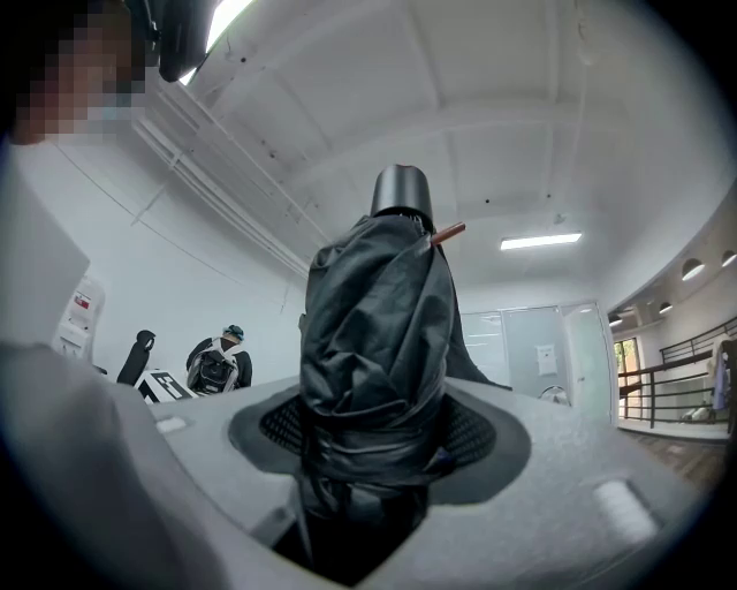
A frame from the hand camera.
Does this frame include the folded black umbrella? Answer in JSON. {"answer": true}
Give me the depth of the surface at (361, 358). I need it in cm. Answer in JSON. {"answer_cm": 7.3}
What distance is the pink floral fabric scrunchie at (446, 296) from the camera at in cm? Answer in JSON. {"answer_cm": null}
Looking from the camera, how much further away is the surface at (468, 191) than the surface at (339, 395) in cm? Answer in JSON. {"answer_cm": 226.1}
